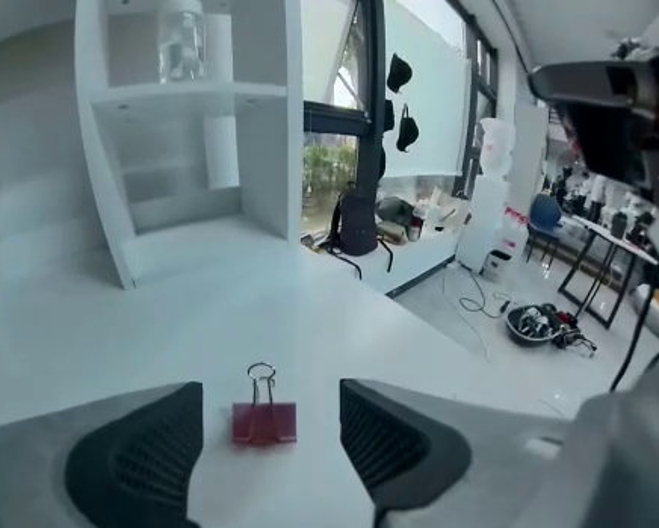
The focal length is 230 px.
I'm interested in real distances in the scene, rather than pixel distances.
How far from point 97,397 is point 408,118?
75.96 inches

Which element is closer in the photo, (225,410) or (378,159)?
(225,410)

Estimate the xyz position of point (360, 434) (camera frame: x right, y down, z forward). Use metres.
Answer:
(0.015, 0.064, 0.075)

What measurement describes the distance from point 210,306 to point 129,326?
0.315 ft

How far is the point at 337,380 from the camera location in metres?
0.175

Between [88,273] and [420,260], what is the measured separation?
178.8 centimetres

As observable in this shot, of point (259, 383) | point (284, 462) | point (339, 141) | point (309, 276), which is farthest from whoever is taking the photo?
point (339, 141)

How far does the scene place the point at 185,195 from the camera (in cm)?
43.0

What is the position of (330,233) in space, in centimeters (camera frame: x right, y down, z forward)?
(0.7, -16.8, 127.6)

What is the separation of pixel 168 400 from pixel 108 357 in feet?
0.575

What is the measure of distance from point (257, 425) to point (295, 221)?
31.3 cm

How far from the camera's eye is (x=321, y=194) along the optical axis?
138.1 centimetres

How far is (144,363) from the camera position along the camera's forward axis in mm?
147

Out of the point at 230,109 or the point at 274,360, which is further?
the point at 230,109

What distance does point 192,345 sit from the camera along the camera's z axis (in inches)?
6.99

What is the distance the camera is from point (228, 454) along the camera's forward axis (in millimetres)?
107

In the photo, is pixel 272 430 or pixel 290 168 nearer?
pixel 272 430

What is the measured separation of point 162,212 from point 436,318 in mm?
1587

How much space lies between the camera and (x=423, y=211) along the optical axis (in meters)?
1.575

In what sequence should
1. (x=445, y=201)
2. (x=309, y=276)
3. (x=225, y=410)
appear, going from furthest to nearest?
(x=445, y=201) → (x=309, y=276) → (x=225, y=410)

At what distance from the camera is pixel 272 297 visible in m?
0.259

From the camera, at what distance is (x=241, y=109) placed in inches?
13.94

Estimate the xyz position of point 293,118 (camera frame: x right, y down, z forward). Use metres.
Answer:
(-0.044, -0.214, 0.303)
